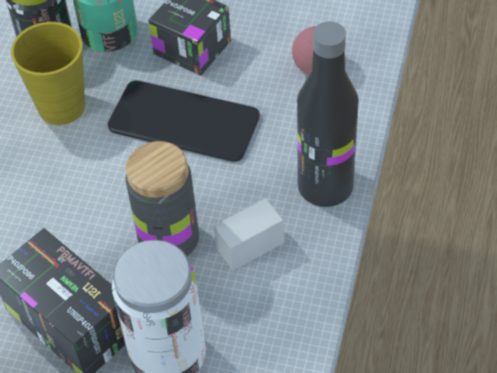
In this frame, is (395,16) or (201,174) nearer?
(201,174)

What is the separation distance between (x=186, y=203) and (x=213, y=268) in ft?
0.305

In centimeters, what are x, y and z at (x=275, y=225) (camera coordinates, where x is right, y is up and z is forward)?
(2.7, -3.9, 116.5)

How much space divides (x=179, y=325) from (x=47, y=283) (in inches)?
5.94

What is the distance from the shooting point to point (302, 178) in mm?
1206

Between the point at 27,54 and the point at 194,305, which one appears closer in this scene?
the point at 194,305

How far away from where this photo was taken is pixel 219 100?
130.5cm

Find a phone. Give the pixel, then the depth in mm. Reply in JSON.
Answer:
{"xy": [185, 120], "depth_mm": 1290}

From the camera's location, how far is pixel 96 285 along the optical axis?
3.582 feet

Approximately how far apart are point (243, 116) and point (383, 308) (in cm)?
82.6

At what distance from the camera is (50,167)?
4.164 ft

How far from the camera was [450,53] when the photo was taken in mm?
2370

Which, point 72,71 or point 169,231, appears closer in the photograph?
point 169,231

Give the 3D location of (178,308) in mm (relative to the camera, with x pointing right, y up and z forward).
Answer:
(-61, -105, 1004)

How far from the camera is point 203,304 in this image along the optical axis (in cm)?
116.1

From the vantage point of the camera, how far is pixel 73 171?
126.5cm

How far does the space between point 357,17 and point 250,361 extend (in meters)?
0.471

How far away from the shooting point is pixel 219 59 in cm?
135.3
